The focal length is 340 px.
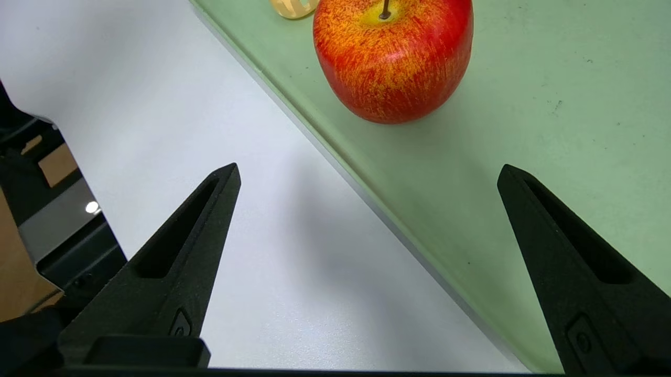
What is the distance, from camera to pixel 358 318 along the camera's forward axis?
18.1cm

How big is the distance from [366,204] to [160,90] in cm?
18.9

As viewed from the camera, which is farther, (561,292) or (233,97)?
(233,97)

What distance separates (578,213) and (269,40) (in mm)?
226

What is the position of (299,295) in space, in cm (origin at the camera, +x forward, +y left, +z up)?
(19.1, 2.2, -5.7)

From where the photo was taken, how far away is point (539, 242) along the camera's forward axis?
0.323 feet

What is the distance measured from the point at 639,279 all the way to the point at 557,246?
0.057 ft

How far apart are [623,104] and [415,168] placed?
0.390ft

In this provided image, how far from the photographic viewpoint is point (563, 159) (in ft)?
0.60

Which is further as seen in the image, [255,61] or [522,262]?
[255,61]

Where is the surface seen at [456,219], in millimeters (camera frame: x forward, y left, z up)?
(186, -64, -14)

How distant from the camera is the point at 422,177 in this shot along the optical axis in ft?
0.65

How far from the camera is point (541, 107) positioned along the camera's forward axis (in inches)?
7.70

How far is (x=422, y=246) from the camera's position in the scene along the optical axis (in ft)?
0.61

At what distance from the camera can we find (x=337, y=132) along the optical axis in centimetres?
21.6

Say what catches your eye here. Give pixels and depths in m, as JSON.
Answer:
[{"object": "white table", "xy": [158, 104], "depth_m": 0.261}]

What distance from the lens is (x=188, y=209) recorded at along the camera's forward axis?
9.9cm

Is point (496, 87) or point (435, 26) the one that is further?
point (496, 87)
